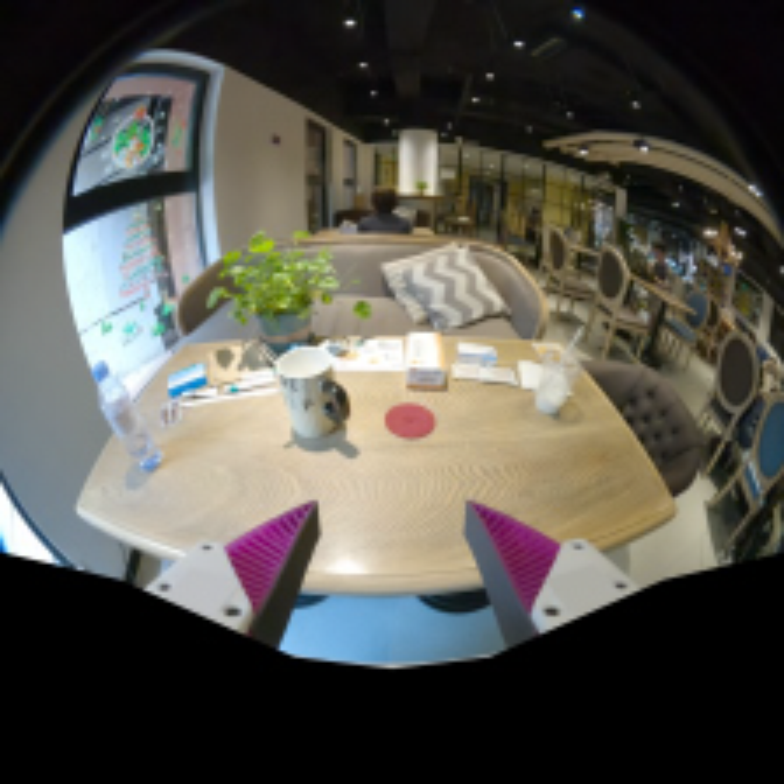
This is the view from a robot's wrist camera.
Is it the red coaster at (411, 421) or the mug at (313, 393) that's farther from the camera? the red coaster
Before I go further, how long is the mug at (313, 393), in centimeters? about 15.0 centimeters
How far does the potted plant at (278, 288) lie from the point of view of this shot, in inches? about 23.7 inches
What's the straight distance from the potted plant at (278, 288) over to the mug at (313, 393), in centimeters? about 30.5 centimeters
